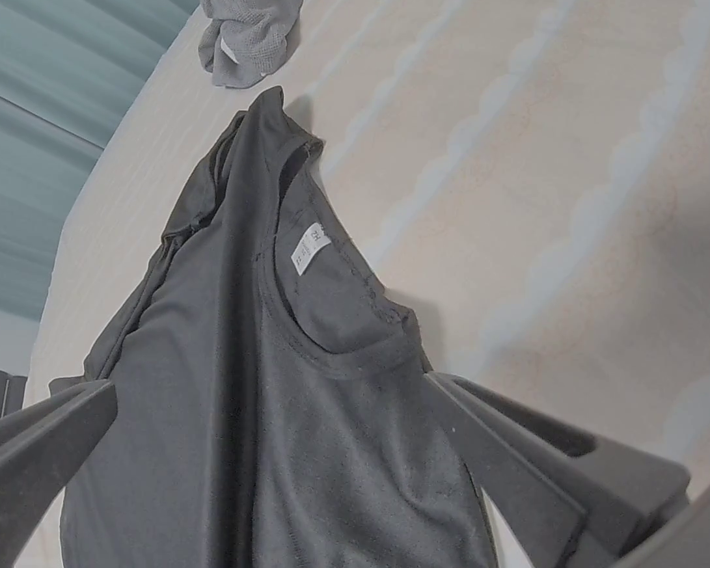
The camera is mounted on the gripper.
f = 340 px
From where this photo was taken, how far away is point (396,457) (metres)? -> ~0.148 m
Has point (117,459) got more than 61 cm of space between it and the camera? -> no
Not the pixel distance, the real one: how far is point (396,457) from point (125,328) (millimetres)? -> ~328 mm
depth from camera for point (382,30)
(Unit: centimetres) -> ~22.6 cm
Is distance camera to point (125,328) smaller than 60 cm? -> yes
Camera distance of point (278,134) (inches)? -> ~8.9 in
